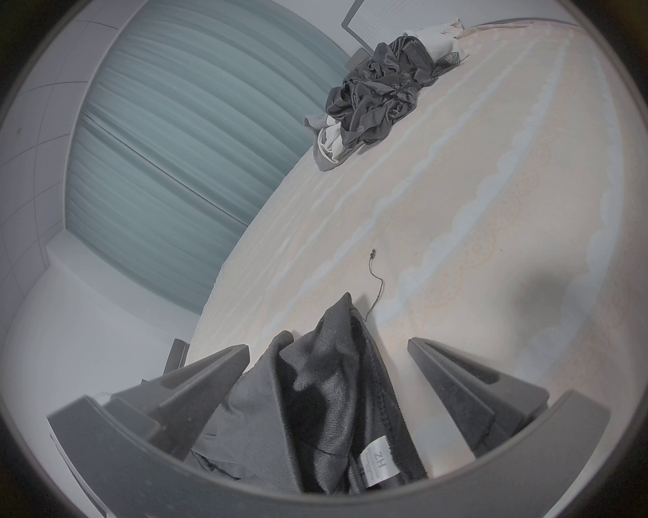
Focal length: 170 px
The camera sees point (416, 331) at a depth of 83 mm.
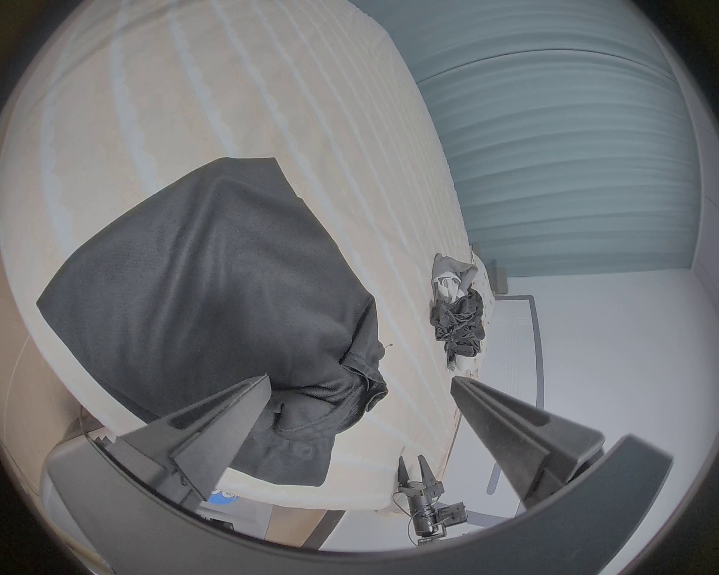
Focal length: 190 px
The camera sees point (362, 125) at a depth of 303 mm.
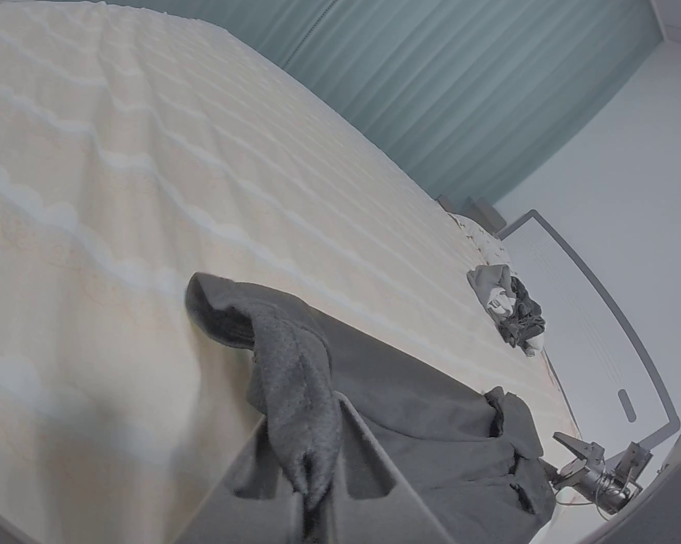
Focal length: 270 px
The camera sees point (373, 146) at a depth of 1161 mm.
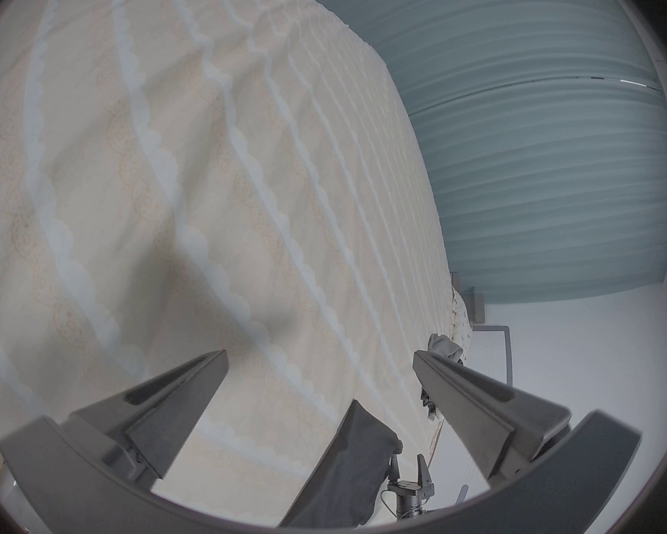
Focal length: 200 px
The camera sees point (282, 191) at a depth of 180 mm.
